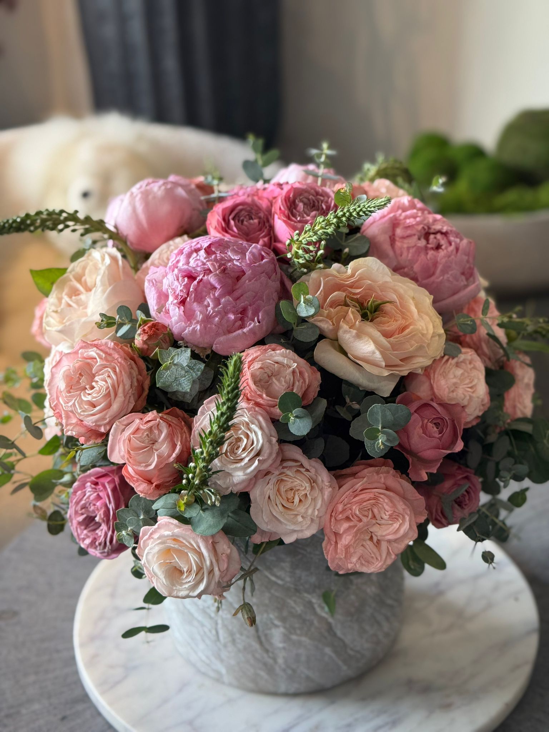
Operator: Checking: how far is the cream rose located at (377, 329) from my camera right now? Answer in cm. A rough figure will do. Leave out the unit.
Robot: 66
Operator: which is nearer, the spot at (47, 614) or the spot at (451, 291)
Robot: spot at (451, 291)
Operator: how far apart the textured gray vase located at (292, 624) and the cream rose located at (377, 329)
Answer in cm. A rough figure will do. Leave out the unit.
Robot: 25
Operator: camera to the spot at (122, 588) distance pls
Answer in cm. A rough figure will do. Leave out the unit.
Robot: 94
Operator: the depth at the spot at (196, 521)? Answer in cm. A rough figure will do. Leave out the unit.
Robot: 64
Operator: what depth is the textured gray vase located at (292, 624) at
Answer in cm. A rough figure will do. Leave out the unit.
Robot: 77
